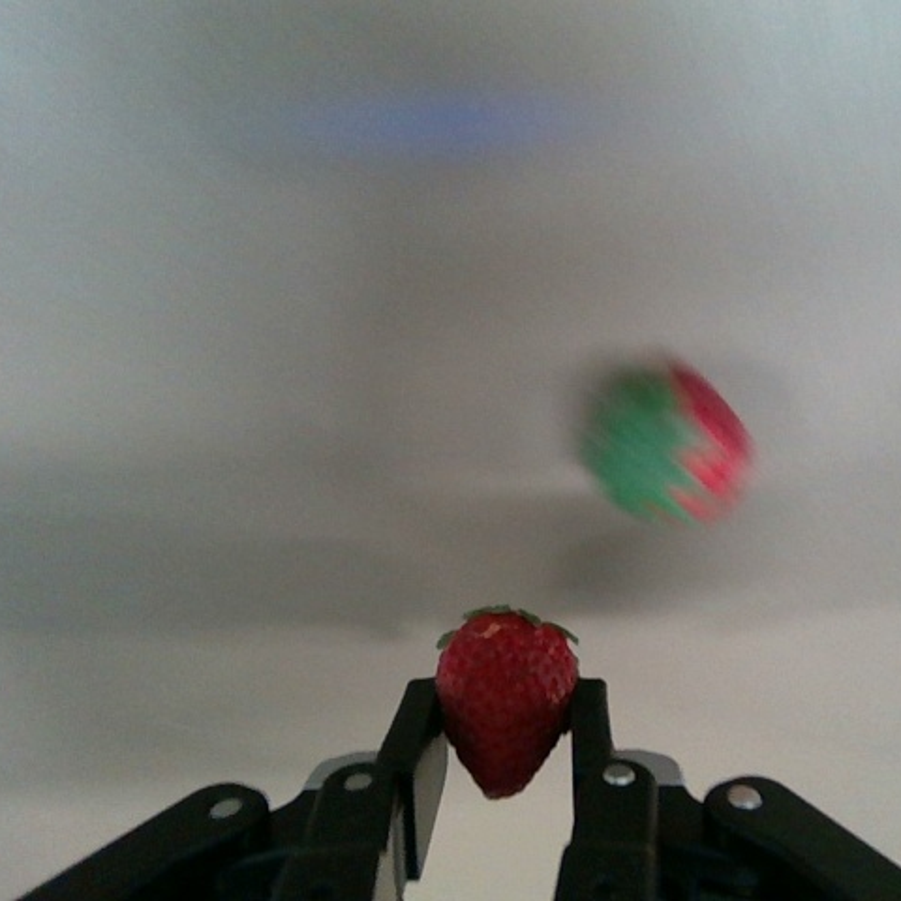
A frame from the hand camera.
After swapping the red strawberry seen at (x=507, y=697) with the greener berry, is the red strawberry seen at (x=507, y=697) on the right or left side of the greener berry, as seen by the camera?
right
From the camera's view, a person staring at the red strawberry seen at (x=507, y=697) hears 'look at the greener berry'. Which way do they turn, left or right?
right
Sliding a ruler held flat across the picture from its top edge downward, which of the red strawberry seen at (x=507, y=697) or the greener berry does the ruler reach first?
the greener berry
